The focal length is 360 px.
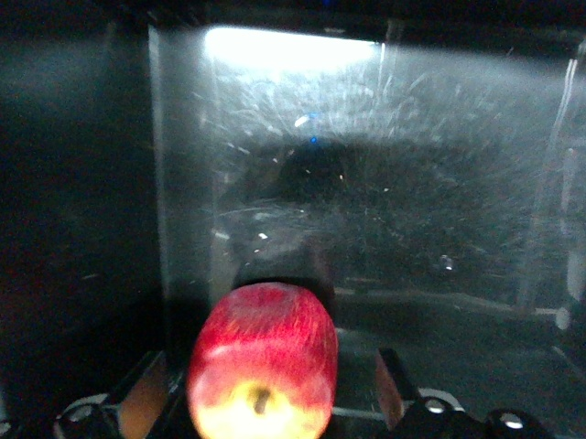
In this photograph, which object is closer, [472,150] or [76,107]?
[76,107]

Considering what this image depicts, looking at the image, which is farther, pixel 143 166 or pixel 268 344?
pixel 143 166

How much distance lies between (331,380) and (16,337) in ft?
0.378

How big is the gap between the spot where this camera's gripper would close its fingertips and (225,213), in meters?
0.075

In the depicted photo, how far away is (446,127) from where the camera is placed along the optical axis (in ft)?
0.530

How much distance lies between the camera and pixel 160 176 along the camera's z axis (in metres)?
0.179

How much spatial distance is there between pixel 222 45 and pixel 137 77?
0.040 metres

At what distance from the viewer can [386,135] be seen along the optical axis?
0.541ft

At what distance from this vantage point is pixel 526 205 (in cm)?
17.1

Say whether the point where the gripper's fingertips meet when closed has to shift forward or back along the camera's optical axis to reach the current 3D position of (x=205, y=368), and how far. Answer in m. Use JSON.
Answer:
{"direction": "back", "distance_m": 0.024}

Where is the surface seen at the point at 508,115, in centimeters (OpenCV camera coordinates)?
(9.5, -4.8, 15.8)

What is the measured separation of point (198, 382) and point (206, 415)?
16mm

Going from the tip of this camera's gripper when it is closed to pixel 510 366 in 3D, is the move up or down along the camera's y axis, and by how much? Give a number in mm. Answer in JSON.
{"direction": "down", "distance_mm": 20}

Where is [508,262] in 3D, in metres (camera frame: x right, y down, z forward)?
(0.109, 0.020, 0.181)

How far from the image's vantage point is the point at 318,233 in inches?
7.25

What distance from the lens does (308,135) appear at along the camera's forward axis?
16.7 cm

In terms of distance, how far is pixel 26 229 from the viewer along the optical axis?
0.364 ft

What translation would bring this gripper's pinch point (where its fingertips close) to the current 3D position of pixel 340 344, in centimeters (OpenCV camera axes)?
(3.6, 0.8, 4.1)

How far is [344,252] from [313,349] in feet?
0.189

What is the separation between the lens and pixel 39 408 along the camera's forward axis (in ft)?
0.401

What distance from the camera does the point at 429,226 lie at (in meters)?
0.178

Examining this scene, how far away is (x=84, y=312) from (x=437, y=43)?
0.183 meters

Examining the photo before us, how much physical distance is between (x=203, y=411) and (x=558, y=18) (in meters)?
0.214

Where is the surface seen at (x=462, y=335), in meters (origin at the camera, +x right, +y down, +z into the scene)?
(0.094, 0.063, 0.197)

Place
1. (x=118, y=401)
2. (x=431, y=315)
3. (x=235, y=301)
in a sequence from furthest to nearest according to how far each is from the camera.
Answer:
1. (x=431, y=315)
2. (x=235, y=301)
3. (x=118, y=401)

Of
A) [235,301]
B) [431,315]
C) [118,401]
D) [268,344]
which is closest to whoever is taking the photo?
[118,401]
